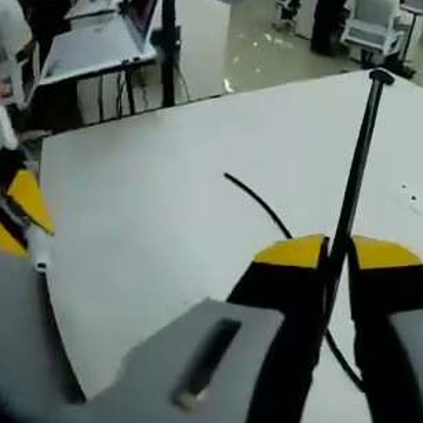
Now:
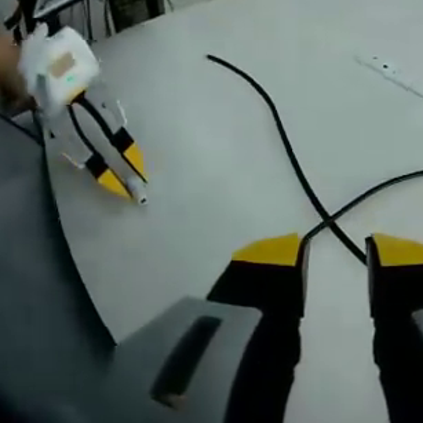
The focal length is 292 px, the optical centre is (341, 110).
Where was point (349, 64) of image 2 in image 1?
[373, 191]
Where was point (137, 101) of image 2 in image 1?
[141, 209]
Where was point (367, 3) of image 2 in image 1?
[390, 110]
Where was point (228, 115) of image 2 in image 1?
[242, 248]
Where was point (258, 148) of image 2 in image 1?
hidden
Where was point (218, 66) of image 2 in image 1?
[232, 183]
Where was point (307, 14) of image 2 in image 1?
[329, 123]
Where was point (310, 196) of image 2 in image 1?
[331, 350]
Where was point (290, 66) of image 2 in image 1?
[310, 192]
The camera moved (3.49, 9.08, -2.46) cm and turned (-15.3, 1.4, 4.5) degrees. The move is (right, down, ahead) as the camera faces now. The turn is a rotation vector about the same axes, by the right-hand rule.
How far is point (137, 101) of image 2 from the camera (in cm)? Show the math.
Same point in image 1: (141, 209)
Lens distortion: too large to triangulate
Depth by eye ≈ 38.6 cm
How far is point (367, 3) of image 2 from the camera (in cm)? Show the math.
Same point in image 1: (390, 110)
Lens distortion: too large to triangulate
Depth by eye ≈ 83.2 cm
